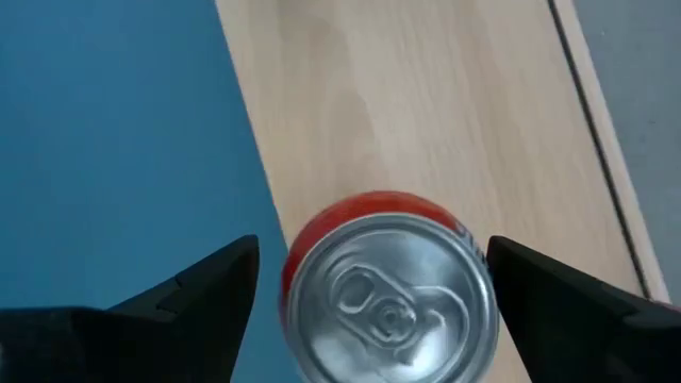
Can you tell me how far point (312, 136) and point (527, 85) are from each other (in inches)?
5.28

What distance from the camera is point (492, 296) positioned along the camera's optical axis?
92 mm

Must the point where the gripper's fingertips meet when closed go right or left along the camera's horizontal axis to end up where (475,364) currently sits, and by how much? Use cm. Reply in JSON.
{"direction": "right", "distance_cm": 2.3}

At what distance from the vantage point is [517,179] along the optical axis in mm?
206

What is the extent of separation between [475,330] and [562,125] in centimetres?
17.0

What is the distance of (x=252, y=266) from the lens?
95 mm

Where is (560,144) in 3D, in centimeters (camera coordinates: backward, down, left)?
(-20.6, -3.0, -12.9)

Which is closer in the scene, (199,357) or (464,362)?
(199,357)

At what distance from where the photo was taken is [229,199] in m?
0.255

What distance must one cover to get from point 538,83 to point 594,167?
0.060 m

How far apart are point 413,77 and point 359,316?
0.533 feet

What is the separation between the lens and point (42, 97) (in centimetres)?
26.2

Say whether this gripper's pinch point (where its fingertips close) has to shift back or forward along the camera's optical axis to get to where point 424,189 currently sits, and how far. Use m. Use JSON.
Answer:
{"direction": "forward", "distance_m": 0.099}

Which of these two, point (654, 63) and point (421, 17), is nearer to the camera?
point (421, 17)

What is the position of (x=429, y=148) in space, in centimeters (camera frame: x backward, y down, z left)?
(-20.9, -2.7, -5.1)

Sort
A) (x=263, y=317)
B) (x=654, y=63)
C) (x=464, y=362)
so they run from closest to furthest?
(x=464, y=362) → (x=263, y=317) → (x=654, y=63)

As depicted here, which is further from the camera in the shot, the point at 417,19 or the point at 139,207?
the point at 139,207

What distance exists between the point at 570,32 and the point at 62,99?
1.214ft

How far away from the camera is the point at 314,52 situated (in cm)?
21.4

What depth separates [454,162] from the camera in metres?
0.208

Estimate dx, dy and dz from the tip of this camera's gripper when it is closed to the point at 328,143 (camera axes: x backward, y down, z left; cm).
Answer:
(-10.3, -4.9, 2.1)

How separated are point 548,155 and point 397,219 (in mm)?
159

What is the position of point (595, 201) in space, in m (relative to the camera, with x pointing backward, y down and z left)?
(-0.204, 0.005, -0.150)

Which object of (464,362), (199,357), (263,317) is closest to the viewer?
(199,357)

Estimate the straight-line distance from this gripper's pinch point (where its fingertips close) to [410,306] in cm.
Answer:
2.2

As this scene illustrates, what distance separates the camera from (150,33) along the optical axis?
0.853 feet

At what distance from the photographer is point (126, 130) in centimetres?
25.9
